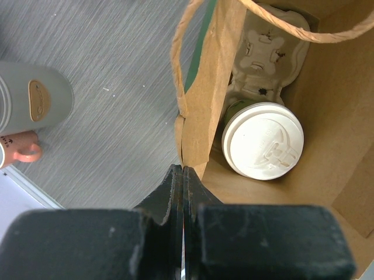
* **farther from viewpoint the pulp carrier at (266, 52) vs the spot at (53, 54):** The spot at (53, 54)
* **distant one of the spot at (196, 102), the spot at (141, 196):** The spot at (141, 196)
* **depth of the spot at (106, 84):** 39.4cm
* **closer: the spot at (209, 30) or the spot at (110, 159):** The spot at (209, 30)
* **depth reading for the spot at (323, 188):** 21.2cm
